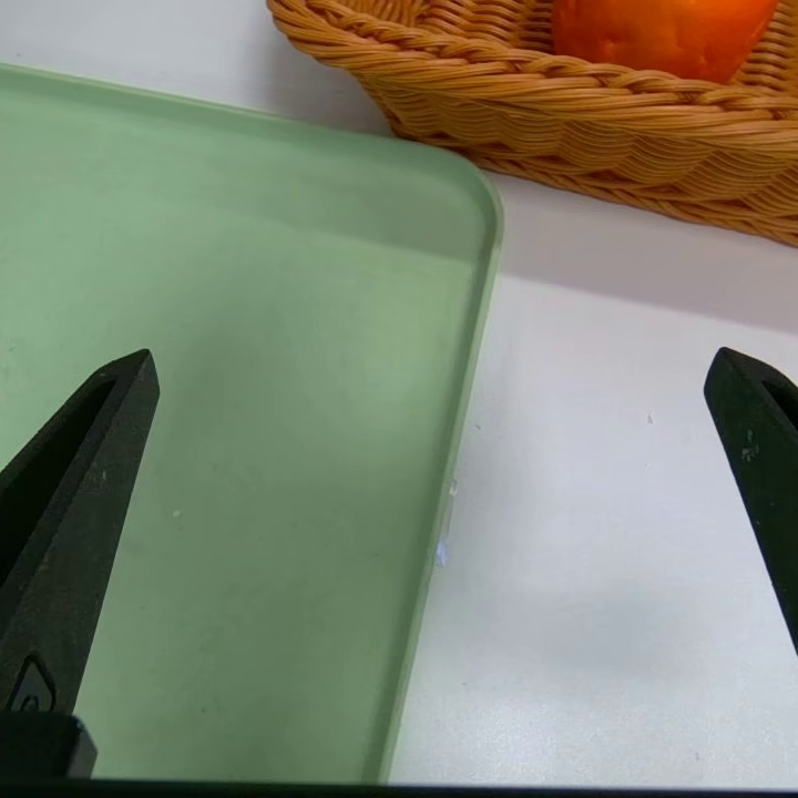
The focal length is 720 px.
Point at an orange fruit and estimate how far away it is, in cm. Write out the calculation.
Position in the image: (684, 37)
Edge pixels: (554, 41), (758, 41)
Apparent size = 758 - 554 = 204 px
Actual size ~ 6.7 cm
Distance = focal length * actual size / apparent size = 720 * 6.7 / 204 = 23.6 cm
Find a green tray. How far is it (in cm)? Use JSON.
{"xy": [88, 220], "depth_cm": 28.6}
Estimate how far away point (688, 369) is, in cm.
26.5
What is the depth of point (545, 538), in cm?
24.5
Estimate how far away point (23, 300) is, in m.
0.275
